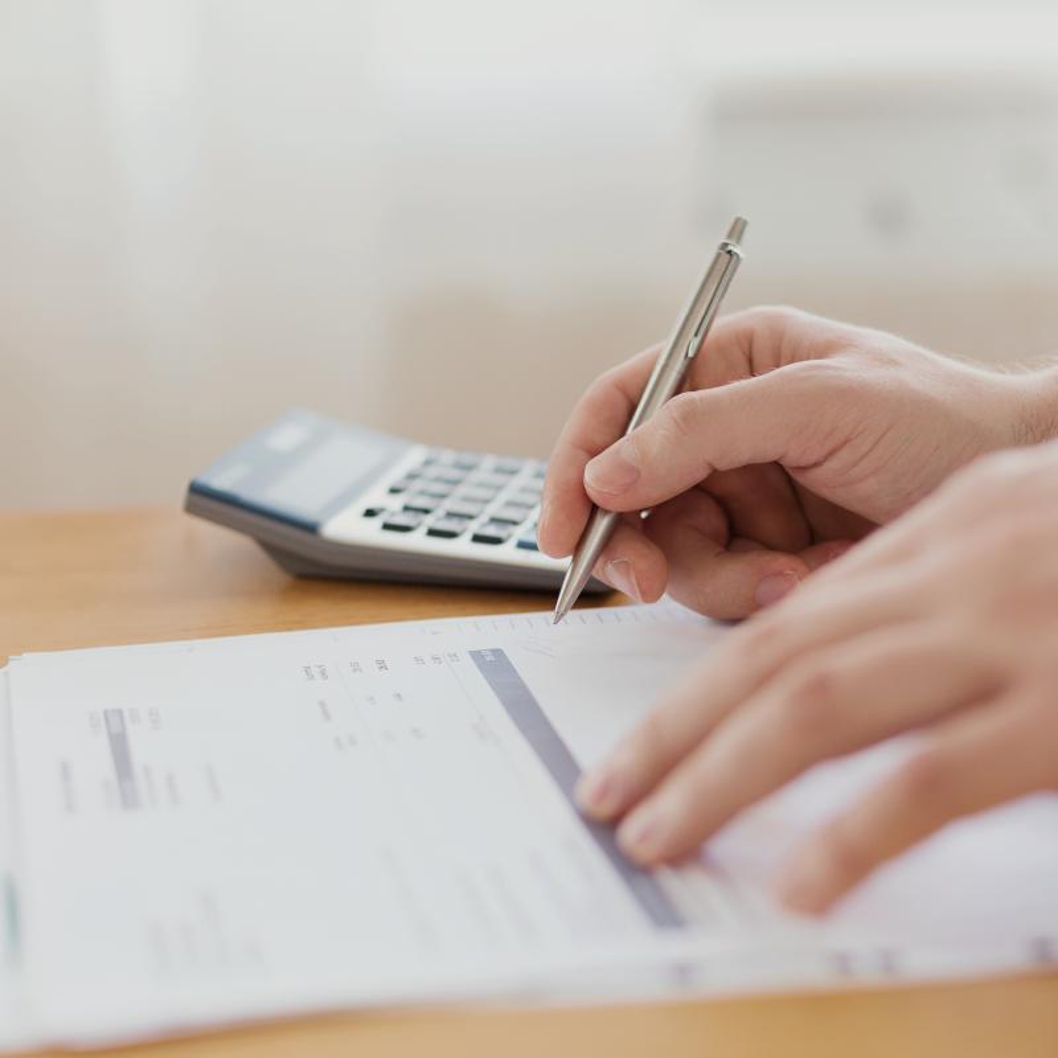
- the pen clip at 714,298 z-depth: 67 cm.
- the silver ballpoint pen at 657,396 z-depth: 67 cm.
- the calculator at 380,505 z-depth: 72 cm.
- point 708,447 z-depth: 64 cm.
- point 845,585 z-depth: 52 cm.
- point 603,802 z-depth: 52 cm.
